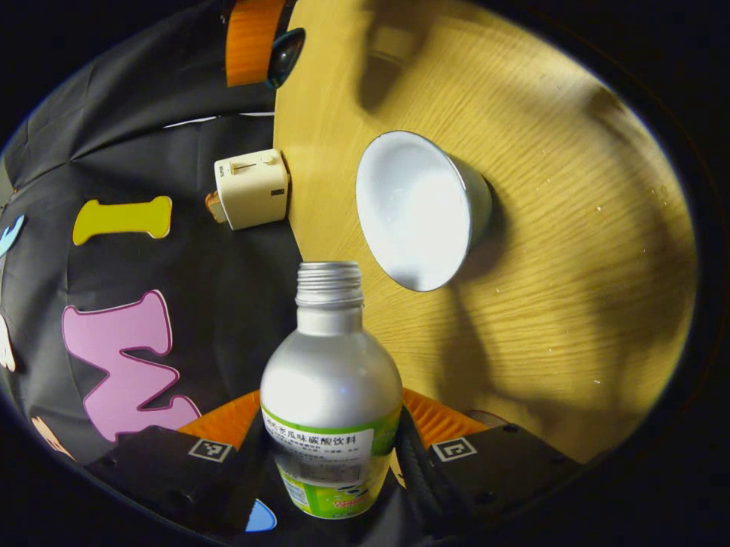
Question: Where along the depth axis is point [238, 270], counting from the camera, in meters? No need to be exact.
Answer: Around 0.46 m.

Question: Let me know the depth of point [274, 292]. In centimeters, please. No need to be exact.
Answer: Roughly 48 cm from the viewpoint.

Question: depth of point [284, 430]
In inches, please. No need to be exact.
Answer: About 3 in.

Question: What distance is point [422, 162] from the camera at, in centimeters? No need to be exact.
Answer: 12 cm or so.

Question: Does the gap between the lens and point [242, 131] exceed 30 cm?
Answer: Yes

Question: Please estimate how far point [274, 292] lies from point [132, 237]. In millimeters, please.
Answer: I'd say 371 mm.

